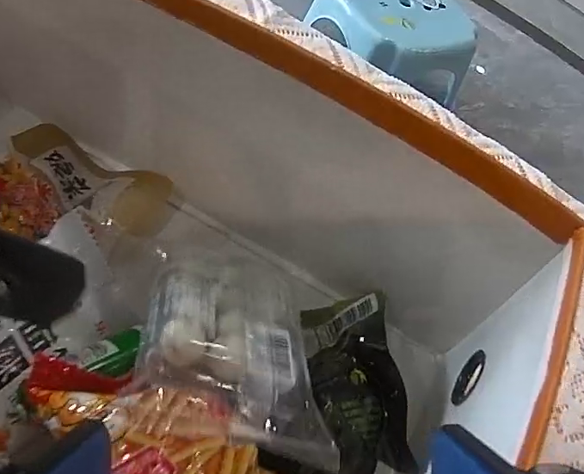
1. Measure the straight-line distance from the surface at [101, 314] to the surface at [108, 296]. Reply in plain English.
The distance from the surface at [101, 314] to the surface at [108, 296] is 0.009 m.
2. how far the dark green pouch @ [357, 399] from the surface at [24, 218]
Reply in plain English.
From the dark green pouch @ [357, 399] to the surface at [24, 218] it is 0.147 m.
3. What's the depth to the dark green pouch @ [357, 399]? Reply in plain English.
The dark green pouch @ [357, 399] appears at a camera distance of 0.223 m.
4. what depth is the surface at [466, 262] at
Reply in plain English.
The surface at [466, 262] has a depth from the camera of 0.232 m.
